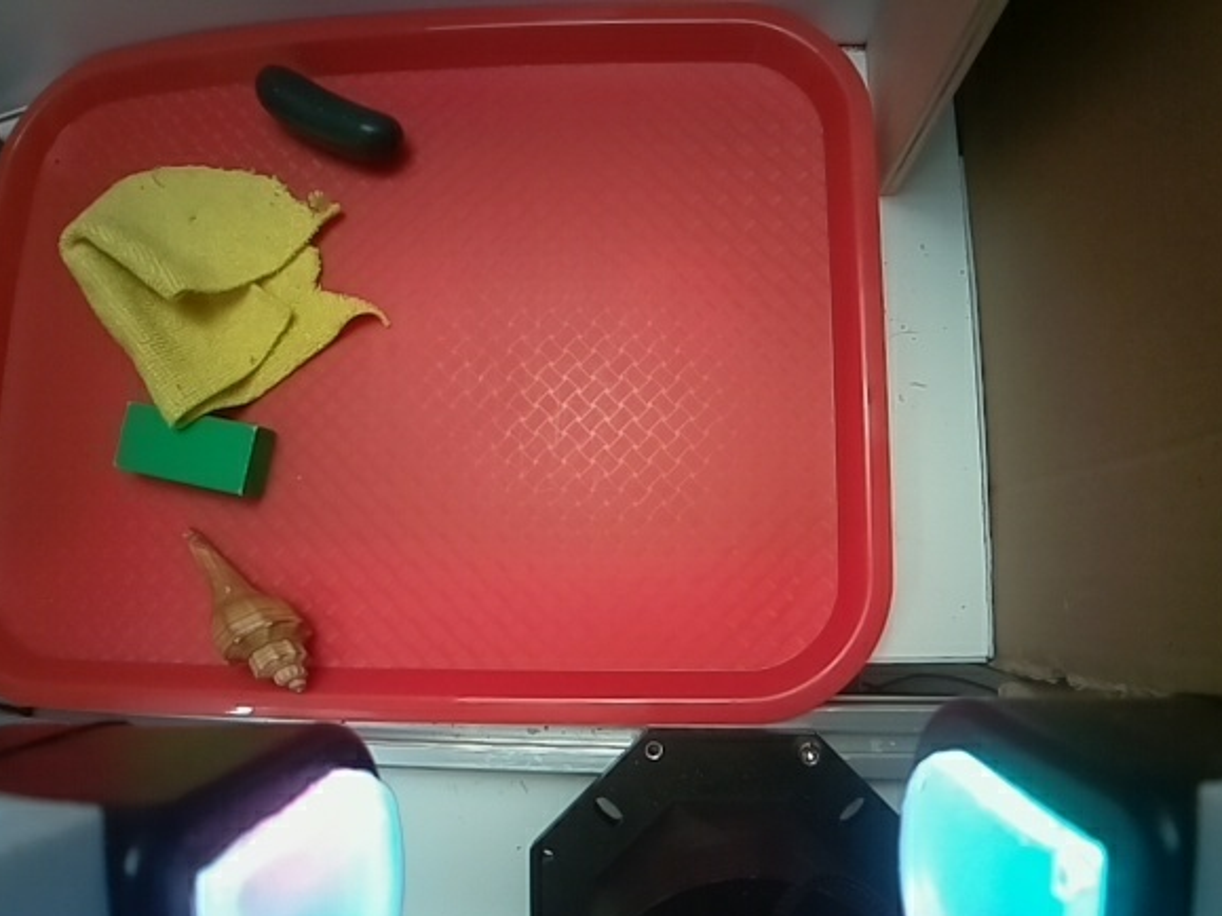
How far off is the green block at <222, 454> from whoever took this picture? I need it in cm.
about 28 cm
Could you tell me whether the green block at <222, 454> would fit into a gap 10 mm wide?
no
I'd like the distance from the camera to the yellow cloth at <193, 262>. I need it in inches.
about 11 in
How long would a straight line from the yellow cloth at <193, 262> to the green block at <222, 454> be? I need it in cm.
about 9 cm
